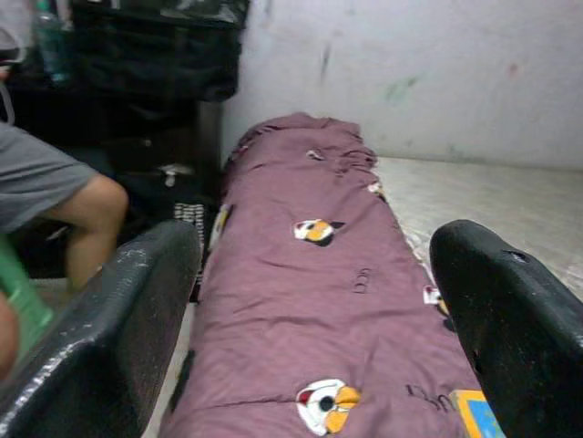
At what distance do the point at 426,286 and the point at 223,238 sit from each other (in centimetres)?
46.0

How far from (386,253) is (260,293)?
31.2cm

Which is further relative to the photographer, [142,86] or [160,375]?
[142,86]

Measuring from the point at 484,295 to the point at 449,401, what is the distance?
48.9 cm

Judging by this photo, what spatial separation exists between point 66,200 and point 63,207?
0.062ft

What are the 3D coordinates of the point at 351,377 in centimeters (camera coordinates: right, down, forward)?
(7.9, 21.5, 50.8)

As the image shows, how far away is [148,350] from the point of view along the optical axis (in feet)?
0.229

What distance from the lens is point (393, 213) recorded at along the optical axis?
3.471 ft

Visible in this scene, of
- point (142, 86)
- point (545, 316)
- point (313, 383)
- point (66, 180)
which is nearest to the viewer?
point (545, 316)

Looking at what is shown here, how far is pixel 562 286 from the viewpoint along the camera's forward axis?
66 millimetres

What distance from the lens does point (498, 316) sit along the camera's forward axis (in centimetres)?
7.3

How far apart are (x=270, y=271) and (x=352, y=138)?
82.3 centimetres

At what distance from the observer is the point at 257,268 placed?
755 mm

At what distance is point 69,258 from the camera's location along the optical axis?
0.912 meters

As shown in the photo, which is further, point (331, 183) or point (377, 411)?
point (331, 183)

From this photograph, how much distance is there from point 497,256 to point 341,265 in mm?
710

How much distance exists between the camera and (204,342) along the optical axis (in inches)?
23.66

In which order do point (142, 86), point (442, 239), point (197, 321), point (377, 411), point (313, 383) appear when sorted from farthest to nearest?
1. point (142, 86)
2. point (197, 321)
3. point (313, 383)
4. point (377, 411)
5. point (442, 239)

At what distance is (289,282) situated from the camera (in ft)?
2.355

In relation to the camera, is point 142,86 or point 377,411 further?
point 142,86

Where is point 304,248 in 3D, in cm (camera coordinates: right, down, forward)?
(2.5, 6.4, 82.9)

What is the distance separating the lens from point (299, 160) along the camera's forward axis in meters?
1.229

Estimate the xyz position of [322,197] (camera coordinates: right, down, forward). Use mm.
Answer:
(83, -63, 1049)
